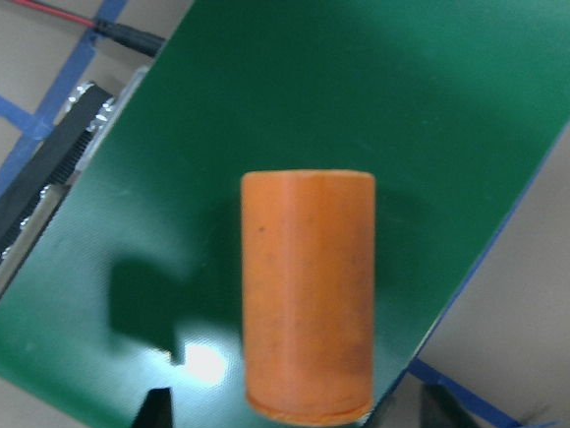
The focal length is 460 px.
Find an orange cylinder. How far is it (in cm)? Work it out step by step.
Location: (309, 220)
Endpoints: (308, 170), (308, 425)
Apparent size = 425 − 170 = 255 px
Actual size ≈ 8.3 cm
Depth = focal length × actual size / apparent size = 460 × 8.3 / 255 = 15.0 cm
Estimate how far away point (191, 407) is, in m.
0.18
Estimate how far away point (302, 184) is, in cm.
14.4
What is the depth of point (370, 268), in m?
0.16
